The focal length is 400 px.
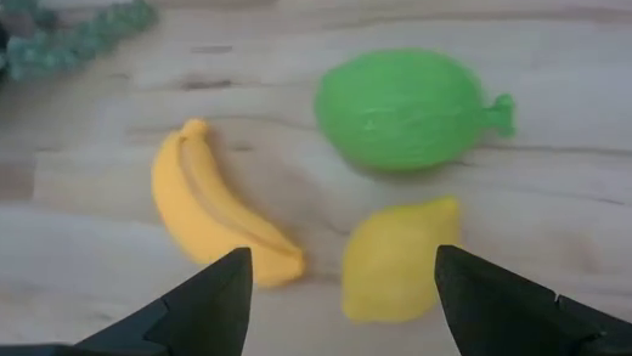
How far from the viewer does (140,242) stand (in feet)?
0.708

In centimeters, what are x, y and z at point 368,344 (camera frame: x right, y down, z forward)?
(2.4, 7.7, 18.0)

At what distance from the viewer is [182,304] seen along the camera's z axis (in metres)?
0.070

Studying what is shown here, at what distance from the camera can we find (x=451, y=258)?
3.79 inches

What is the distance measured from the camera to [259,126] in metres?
0.209

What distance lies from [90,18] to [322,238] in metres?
0.195

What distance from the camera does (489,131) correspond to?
18.2 cm

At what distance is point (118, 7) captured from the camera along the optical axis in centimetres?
23.1

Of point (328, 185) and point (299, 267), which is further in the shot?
point (328, 185)

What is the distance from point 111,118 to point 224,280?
0.625ft

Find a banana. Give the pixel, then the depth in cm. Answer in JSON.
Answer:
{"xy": [221, 209], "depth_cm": 17.7}

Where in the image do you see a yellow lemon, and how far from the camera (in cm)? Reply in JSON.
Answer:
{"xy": [396, 260], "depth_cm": 14.7}

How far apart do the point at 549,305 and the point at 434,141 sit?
9.0 cm

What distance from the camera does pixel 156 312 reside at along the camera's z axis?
67 millimetres

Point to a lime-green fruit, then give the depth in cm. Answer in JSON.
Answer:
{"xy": [411, 109], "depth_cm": 14.9}

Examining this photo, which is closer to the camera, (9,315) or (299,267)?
(299,267)

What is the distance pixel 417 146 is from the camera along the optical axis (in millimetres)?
153

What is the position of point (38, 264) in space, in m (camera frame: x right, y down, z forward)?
(-0.167, 0.052, 0.230)

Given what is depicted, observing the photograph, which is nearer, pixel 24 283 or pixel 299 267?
pixel 299 267
